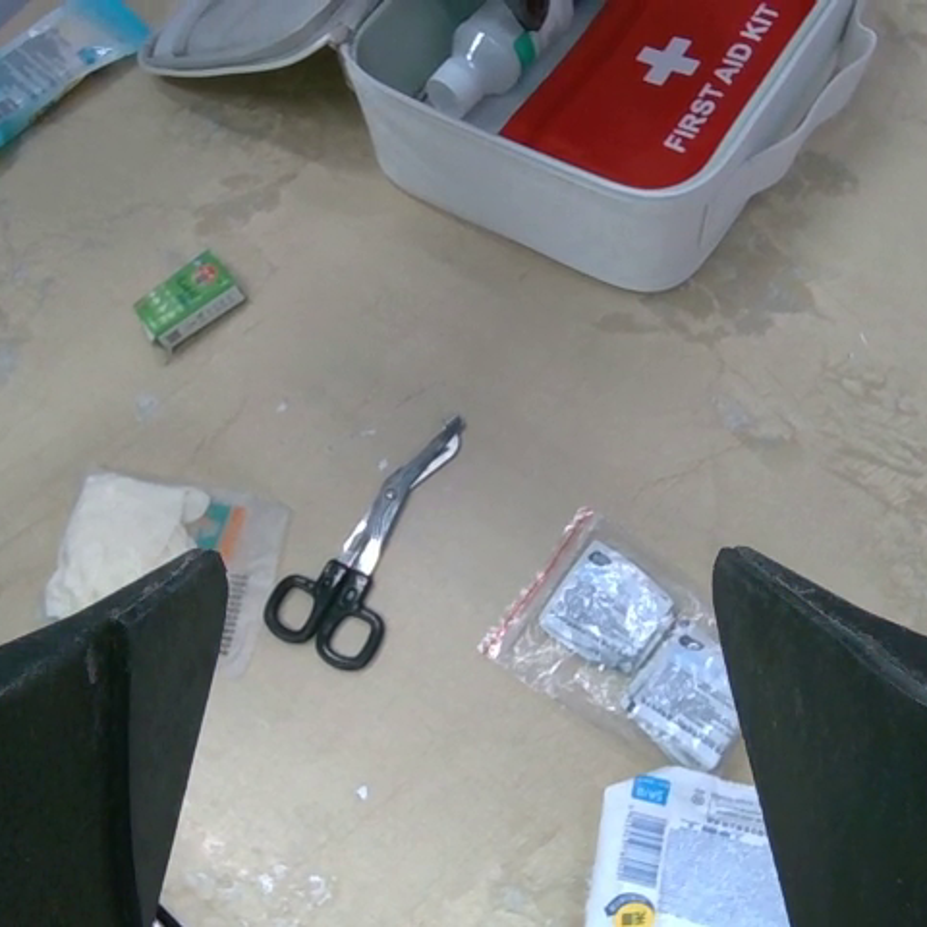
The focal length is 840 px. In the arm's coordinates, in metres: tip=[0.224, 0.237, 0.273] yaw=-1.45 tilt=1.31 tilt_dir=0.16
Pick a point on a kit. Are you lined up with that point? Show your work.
Kit: pixel (646, 163)
Spot straight below the gripper: (566, 735)
Gap right in the picture ≈ 0.060 m
Gap up in the picture ≈ 0.296 m
Picture right, in the arm's axes = (cos(yaw), sin(yaw)) = (cos(-1.45), sin(-1.45)) = (0.121, -0.993)
Picture up, in the arm's axes = (-sin(yaw), cos(yaw)) = (0.993, 0.121)
Move = gap right * picture right + gap up * picture up = 0.060 * (0.121, -0.993) + 0.296 * (0.993, 0.121) = (0.301, -0.024) m
New position = tip + move = (0.224, 0.237) + (0.301, -0.024) = (0.525, 0.213) m
Length of the move = sqrt(0.301^2 + (-0.024)^2) = 0.302 m
Lined up (within 0.02 m)? 0.302 >= 0.02, so no
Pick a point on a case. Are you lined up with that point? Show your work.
Case: pixel (634, 236)
Spot straight below the gripper: (566, 735)
Gap right in the picture ≈ 0.048 m
Gap up in the picture ≈ 0.230 m
Picture right, in the arm's axes = (cos(yaw), sin(yaw)) = (cos(-1.45), sin(-1.45)) = (0.121, -0.993)
Picture up, in the arm's axes = (-sin(yaw), cos(yaw)) = (0.993, 0.121)
Move = gap right * picture right + gap up * picture up = 0.048 * (0.121, -0.993) + 0.230 * (0.993, 0.121) = (0.234, -0.020) m
New position = tip + move = (0.224, 0.237) + (0.234, -0.020) = (0.458, 0.217) m
Length of the move = sqrt(0.234^2 + (-0.020)^2) = 0.235 m
Lined up (within 0.02 m)? 0.235 >= 0.02, so no
